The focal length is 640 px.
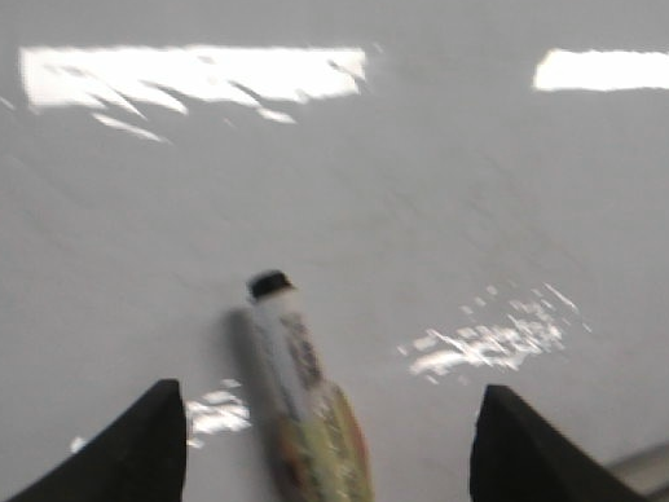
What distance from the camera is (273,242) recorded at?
23.6 cm

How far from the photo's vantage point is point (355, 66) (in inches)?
10.49

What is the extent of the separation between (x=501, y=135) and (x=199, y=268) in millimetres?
157

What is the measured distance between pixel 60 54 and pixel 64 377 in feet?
0.347

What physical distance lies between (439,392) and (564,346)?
0.073 meters

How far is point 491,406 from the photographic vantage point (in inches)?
4.16

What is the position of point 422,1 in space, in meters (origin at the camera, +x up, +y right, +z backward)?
(0.113, 0.040, -0.289)

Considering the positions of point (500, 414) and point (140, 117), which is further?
point (140, 117)

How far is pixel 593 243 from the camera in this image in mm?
311

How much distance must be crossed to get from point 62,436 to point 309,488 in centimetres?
7.8

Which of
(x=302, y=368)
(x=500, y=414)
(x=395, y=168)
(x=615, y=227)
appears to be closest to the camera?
(x=500, y=414)

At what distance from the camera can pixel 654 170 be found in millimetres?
341

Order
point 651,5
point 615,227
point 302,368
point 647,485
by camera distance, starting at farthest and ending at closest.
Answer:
point 651,5 → point 615,227 → point 647,485 → point 302,368

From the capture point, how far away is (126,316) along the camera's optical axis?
209 mm

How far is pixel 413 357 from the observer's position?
0.254m

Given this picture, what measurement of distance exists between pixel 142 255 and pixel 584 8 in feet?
0.869

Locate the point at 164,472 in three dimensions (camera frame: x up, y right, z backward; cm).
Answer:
(-3.4, -2.6, -9.8)

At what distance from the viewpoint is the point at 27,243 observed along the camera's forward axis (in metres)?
0.200

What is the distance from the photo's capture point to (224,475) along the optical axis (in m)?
0.213

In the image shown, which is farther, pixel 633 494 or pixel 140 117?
pixel 140 117

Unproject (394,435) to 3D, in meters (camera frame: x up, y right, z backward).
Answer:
(-0.070, 0.023, -0.244)

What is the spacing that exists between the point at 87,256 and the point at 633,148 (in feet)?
0.904

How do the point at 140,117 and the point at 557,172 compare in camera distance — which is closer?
the point at 140,117
